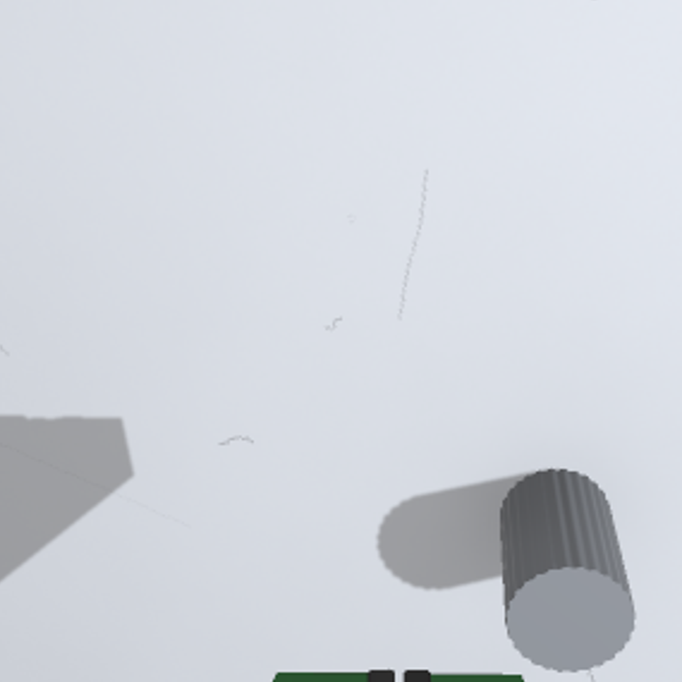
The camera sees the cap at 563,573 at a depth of 13.5 centimeters.
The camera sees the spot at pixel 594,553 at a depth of 13.8 centimeters.
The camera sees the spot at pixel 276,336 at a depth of 15.7 centimeters.
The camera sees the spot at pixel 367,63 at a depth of 14.1 centimeters.
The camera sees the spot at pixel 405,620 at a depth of 17.3 centimeters.
